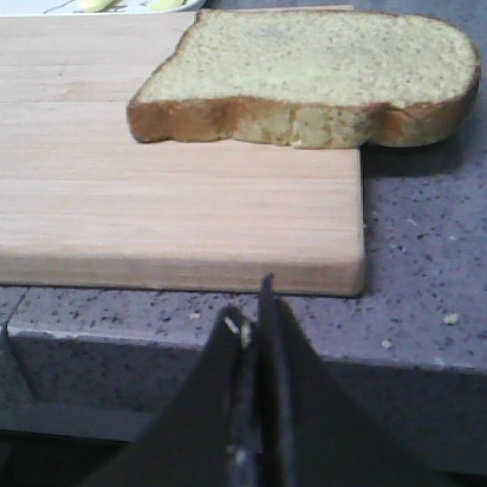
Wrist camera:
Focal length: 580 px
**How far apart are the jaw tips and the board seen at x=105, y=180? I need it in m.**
0.132 m.

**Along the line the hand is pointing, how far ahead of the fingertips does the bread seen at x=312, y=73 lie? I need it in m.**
0.157 m.

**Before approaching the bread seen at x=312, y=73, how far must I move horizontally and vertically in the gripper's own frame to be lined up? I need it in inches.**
Right: 1.0 in; up: 1.2 in.

